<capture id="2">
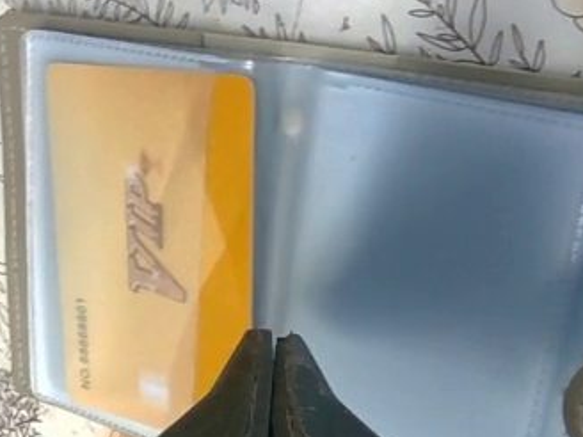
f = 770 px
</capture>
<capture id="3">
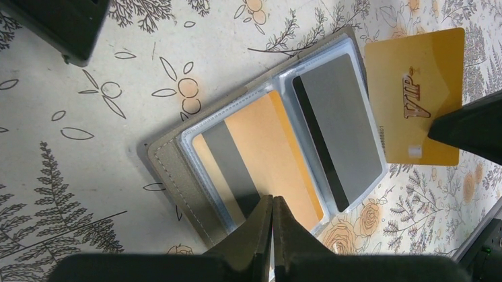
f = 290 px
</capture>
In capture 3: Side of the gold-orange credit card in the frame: right.
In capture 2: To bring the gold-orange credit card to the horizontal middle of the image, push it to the right.
